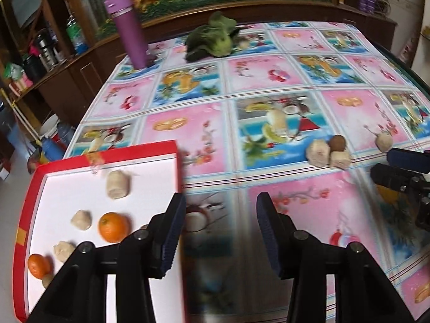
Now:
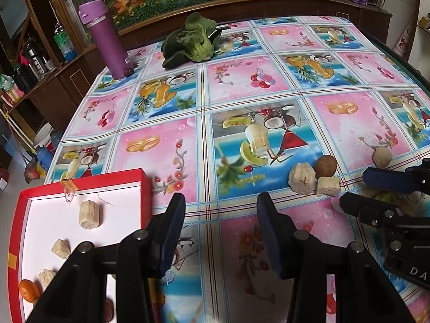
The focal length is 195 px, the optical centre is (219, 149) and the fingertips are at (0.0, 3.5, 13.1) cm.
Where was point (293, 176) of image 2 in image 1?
[310, 149]
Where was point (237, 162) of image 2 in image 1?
[261, 140]
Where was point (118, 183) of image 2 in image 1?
[148, 155]
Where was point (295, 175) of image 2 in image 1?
[313, 148]
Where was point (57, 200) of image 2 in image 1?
[78, 174]
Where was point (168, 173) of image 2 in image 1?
[196, 148]
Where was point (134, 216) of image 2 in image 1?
[165, 185]
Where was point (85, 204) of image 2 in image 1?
[114, 173]
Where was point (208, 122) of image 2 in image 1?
[232, 106]
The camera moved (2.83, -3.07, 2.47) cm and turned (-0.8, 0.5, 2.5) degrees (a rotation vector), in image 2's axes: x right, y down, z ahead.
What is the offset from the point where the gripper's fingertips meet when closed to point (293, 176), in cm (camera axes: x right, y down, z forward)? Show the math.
In image 1: (310, 149)
Lens distortion: small
Corrected for the turn = (310, 149) rotated by (0.8, -0.5, -2.5) degrees = (308, 142)
Parallax in y = 142 − 176 = -34 px
Pixels from centre = 142 − 149 = -7 px
Depth = (focal length × move down − pixels from centre × move ahead) ÷ parallax = (195 × (-3.07) − (-7) × 2.47) ÷ (-34) = (-598.65 − (-17.29)) ÷ (-34) = -581.36 ÷ (-34) = 17.1 cm
Right of the camera ≈ 6.8 cm
Down from the camera ≈ 2.5 cm
Offset = (right, down, depth) − fingertips = (6.8, 2.5, 17.1) − (0.0, 3.5, 13.1) = (6.8, -1.0, 4.0) cm
If I closed now, would that point be between the fingertips? no
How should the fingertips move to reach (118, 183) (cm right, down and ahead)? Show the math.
In image 1: (148, 155)
Lens distortion: too large to triangulate
Depth ≈ 19.6 cm
Right of the camera ≈ -11.4 cm
Down from the camera ≈ 3.8 cm
Offset = (right, down, depth) − fingertips = (-11.4, 3.8, 19.6) − (0.0, 3.5, 13.1) = (-11.4, 0.3, 6.5) cm
If I closed now, would that point be between the fingertips? no
